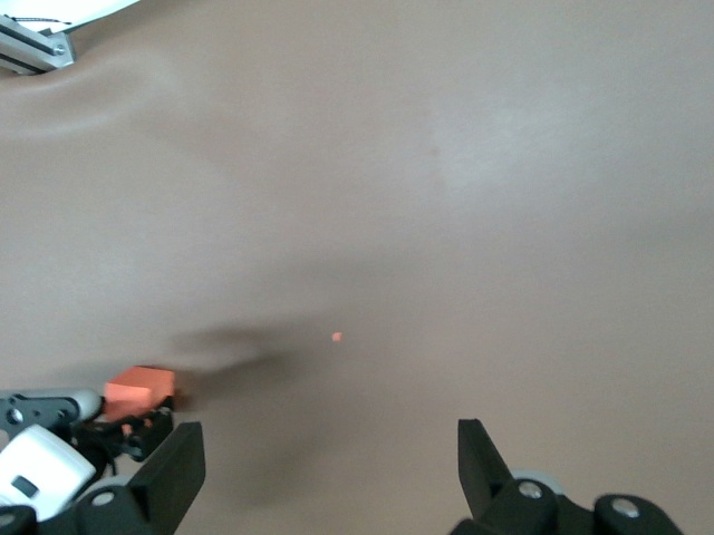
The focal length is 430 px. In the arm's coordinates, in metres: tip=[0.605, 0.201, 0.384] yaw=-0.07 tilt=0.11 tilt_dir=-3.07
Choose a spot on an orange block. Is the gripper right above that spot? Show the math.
Orange block: at (137, 390)
Spot straight below the gripper: (382, 275)
Gap right in the picture ≈ -0.291 m
Gap up in the picture ≈ -0.130 m
Picture right, in the arm's axes = (cos(yaw), sin(yaw)) = (cos(-0.07), sin(-0.07)) = (0.998, -0.070)
Picture up, in the arm's axes = (-sin(yaw), cos(yaw)) = (0.070, 0.998)
Move = gap right × picture right + gap up × picture up = -0.291 × (0.998, -0.070) + (-0.130) × (0.070, 0.998) = (-0.300, -0.109) m
Goal = tip + move = (0.605, 0.201) + (-0.300, -0.109) = (0.305, 0.092) m
Length of the move = √((-0.300)² + (-0.109)²) = 0.319 m
Lined up (within 0.02 m)? 0.319 ≥ 0.02, so no
